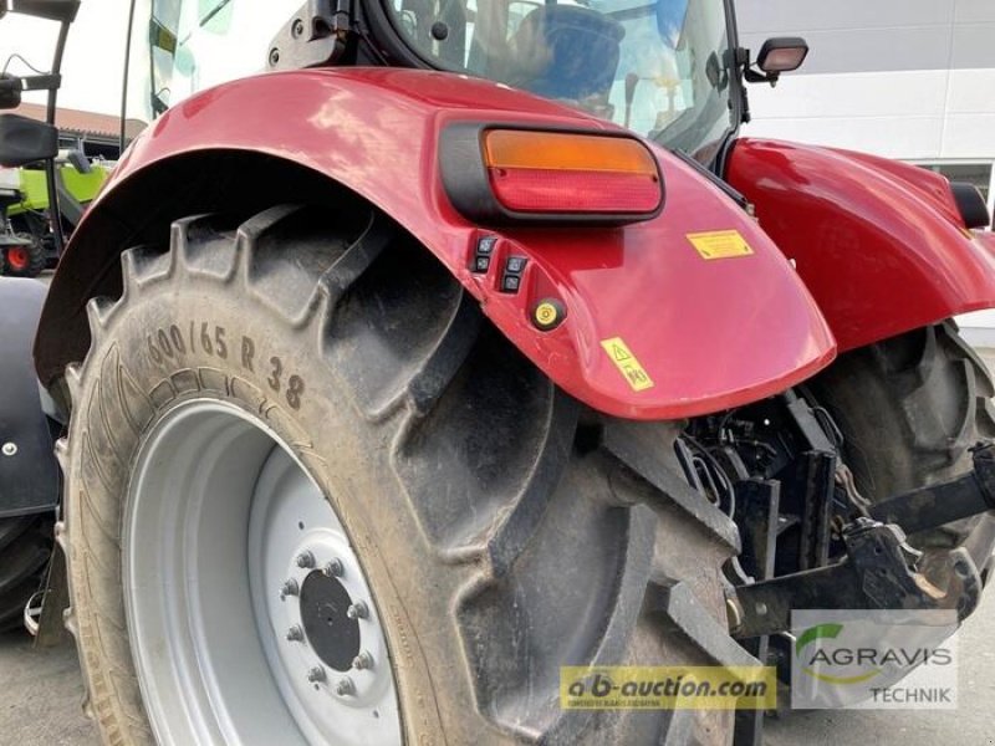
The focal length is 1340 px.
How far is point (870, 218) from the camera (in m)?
2.880
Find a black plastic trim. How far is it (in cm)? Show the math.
Position in the image: (481, 194)
Opposite edges: (439, 164), (661, 207)
Size in pixels = sqrt((661 - 439)^2 + (207 - 164)^2) = 226 px
True size ≈ 30.2 cm
Depth = focal length * true size / size in pixels = 1340 * 30.2 / 226 = 179.1 cm
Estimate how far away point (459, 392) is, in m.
1.887
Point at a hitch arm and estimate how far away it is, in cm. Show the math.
Position in the image: (857, 583)
Opposite edges: (735, 603), (974, 566)
Size in pixels = sqrt((974 - 735)^2 + (603 - 566)^2) = 242 px
True size ≈ 40.3 cm
Depth = focal length * true size / size in pixels = 1340 * 40.3 / 242 = 223.1 cm
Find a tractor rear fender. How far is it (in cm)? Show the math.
Position in the image: (389, 162)
Opposite edges: (128, 156), (831, 336)
Size in pixels = sqrt((831 - 128)^2 + (336 - 156)^2) = 726 px
True size ≈ 103.1 cm
Depth = focal length * true size / size in pixels = 1340 * 103.1 / 726 = 190.3 cm
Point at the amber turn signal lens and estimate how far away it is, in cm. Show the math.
Position in the image: (571, 173)
Opposite edges: (485, 163), (659, 183)
Size in pixels = sqrt((659 - 485)^2 + (183 - 163)^2) = 175 px
True size ≈ 24.1 cm
Depth = focal length * true size / size in pixels = 1340 * 24.1 / 175 = 184.5 cm
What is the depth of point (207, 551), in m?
2.543
